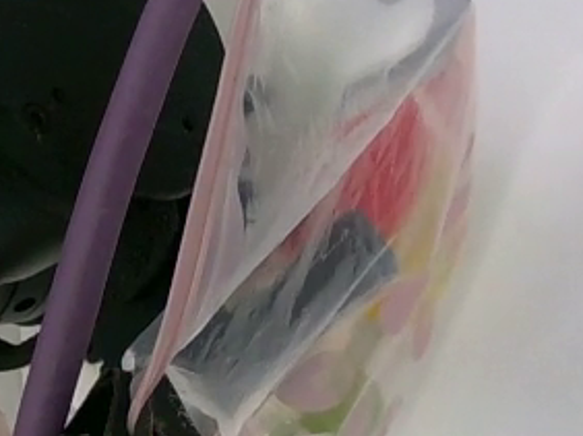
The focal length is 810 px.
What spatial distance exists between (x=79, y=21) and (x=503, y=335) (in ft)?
1.033

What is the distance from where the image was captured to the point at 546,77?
0.435m

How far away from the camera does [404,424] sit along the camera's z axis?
1.275 feet

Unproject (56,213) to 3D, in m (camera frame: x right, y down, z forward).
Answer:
(-0.038, -0.001, 0.130)

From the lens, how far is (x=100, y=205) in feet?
0.363

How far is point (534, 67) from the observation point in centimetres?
43.7

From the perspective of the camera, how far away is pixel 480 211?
41.6cm

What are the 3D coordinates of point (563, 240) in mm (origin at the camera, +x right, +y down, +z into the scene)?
(127, 12, 412)

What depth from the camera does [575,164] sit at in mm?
423

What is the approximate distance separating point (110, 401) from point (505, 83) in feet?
1.165

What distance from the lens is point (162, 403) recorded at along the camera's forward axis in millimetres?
120

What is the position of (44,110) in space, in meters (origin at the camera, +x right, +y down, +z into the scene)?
(-0.037, -0.016, 0.120)

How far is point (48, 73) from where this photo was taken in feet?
0.397

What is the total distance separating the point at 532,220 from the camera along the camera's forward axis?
1.362ft
